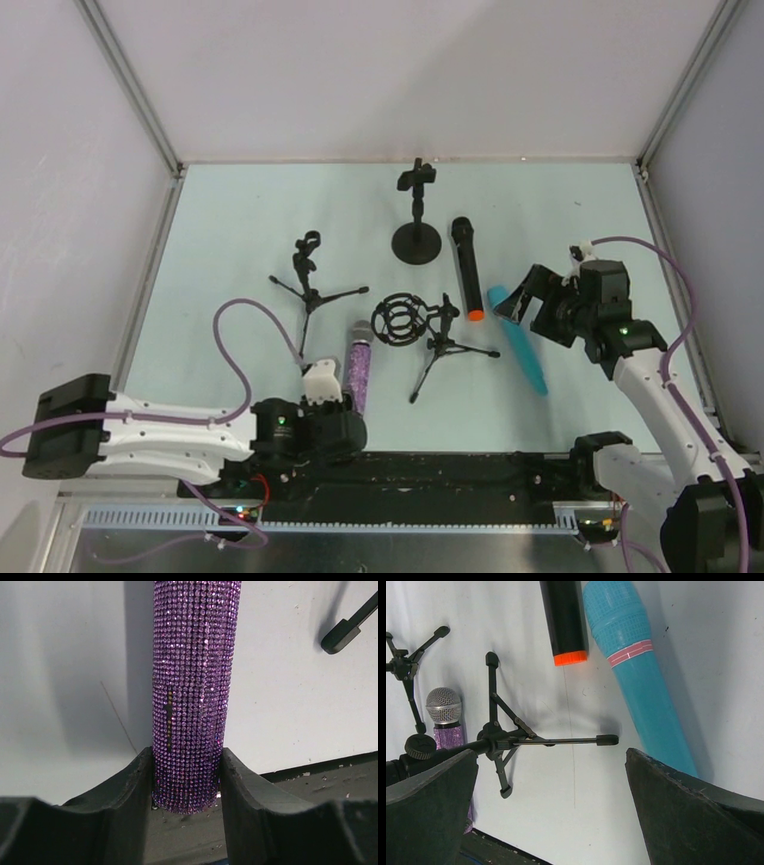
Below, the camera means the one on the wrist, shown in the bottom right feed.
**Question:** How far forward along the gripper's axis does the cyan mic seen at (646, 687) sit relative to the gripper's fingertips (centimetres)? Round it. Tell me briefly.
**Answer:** Roughly 7 cm ahead of the tips.

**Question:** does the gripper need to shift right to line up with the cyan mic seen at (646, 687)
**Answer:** Yes.

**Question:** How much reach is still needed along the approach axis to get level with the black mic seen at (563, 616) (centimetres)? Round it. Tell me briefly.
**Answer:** Estimated 14 cm.

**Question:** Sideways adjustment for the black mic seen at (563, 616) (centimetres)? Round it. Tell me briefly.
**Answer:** Approximately 1 cm to the right.

